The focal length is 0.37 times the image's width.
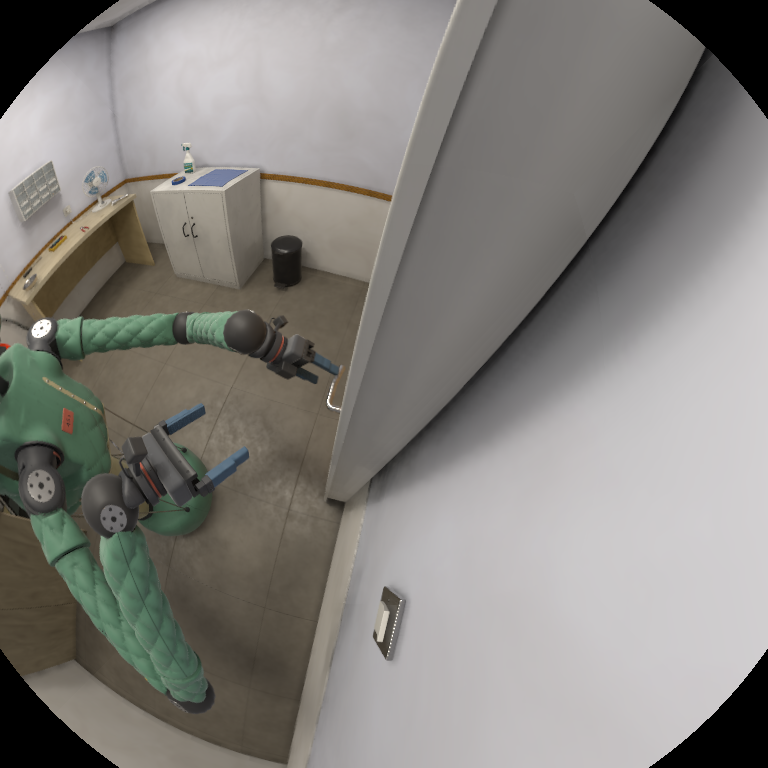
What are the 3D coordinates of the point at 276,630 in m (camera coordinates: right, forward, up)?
(-0.573, 1.011, -1.315)

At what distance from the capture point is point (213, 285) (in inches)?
78.44

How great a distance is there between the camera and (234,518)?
1.270 metres

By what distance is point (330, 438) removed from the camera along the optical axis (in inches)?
64.21

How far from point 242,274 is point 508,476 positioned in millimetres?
2372

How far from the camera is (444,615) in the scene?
173 mm

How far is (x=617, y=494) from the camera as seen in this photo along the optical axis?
8.4 cm

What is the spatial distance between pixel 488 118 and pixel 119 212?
10.266 feet

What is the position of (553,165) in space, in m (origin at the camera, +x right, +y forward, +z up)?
(0.090, 0.098, 0.116)

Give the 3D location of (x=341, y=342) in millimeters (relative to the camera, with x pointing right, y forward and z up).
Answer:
(-304, 1982, 297)

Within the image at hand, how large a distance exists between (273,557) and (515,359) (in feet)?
5.094

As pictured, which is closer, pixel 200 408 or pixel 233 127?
pixel 200 408

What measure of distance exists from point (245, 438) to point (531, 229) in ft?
5.558

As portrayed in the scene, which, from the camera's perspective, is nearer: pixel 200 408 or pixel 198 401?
pixel 200 408

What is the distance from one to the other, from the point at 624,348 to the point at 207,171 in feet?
8.264

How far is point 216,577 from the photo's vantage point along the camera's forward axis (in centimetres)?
107.6

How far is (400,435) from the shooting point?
44.3cm

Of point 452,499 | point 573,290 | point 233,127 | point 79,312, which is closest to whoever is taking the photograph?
point 573,290

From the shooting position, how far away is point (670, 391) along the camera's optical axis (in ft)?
0.228

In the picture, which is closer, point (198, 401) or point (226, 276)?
point (198, 401)

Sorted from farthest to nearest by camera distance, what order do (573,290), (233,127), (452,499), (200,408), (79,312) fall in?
(79,312) → (233,127) → (200,408) → (452,499) → (573,290)

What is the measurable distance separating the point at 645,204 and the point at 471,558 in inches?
10.18

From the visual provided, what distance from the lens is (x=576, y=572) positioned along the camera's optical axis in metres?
0.086
